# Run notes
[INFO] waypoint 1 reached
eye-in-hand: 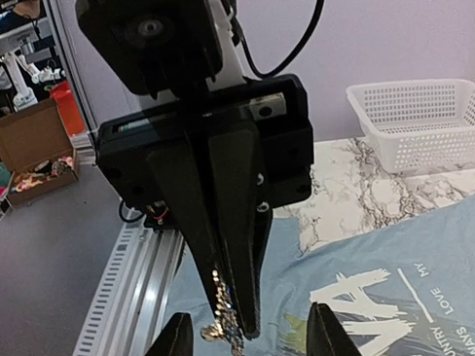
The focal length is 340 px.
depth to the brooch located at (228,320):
0.11 m
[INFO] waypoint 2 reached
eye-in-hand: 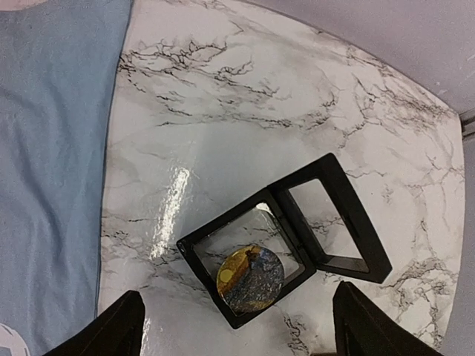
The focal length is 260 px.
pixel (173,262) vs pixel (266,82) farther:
pixel (266,82)
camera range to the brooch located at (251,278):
0.15 m
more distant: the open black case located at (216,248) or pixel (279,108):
pixel (279,108)
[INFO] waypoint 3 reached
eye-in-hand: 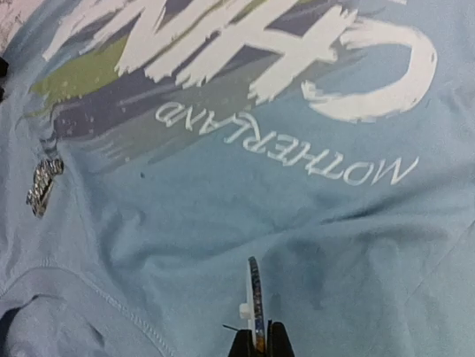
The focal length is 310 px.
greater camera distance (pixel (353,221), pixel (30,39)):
pixel (30,39)
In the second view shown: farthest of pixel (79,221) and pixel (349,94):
pixel (349,94)
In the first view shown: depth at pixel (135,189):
0.16 m
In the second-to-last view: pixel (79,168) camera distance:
0.15 m
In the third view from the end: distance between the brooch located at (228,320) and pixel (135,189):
0.08 m
